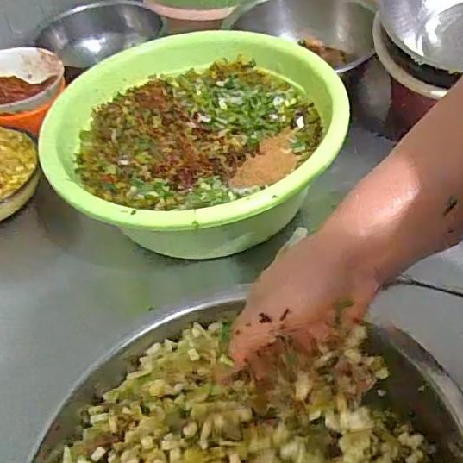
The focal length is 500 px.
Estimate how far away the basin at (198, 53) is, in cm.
63.6
